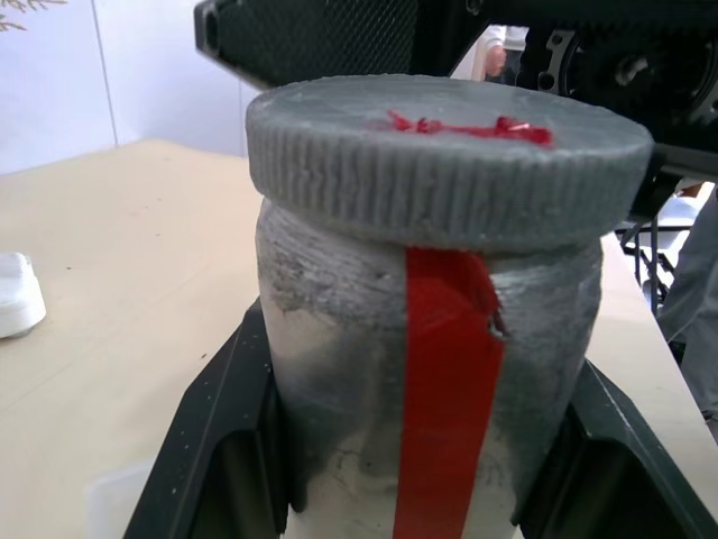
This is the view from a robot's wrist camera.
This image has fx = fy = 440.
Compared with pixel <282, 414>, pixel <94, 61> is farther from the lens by 61.6 cm.
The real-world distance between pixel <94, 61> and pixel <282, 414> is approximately 81.2 cm.
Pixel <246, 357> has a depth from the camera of 6.7 cm.
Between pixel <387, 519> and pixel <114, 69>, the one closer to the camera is pixel <387, 519>.
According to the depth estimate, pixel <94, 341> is 29.5 cm from the camera.
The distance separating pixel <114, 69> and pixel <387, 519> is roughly 84.6 cm.
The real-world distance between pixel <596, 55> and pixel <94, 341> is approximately 31.8 cm.
